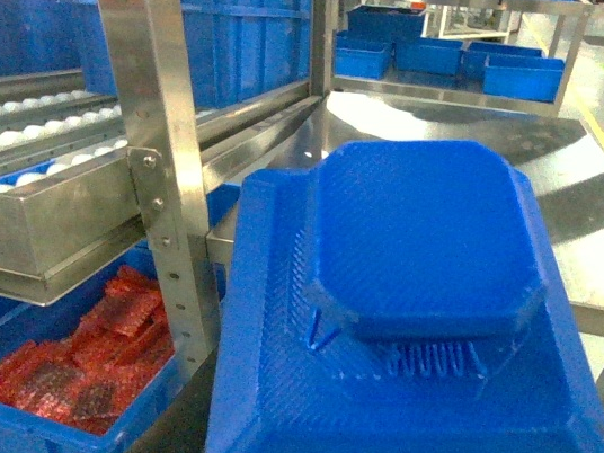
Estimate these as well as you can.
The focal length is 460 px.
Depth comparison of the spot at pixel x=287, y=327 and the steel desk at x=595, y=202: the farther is the steel desk at x=595, y=202.
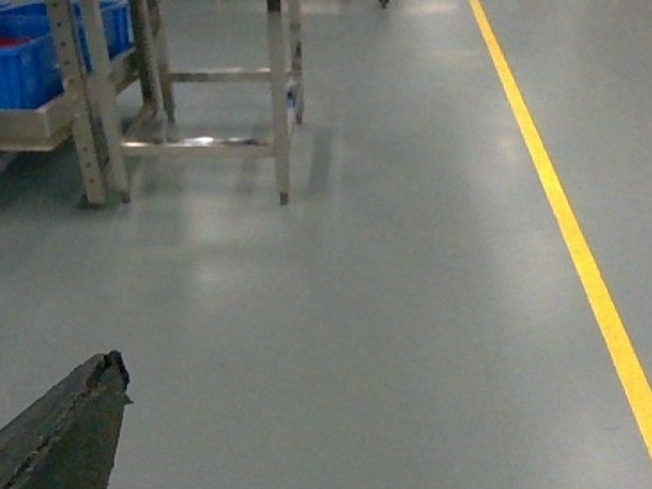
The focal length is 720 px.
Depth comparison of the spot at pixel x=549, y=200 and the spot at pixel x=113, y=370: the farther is the spot at pixel x=549, y=200.
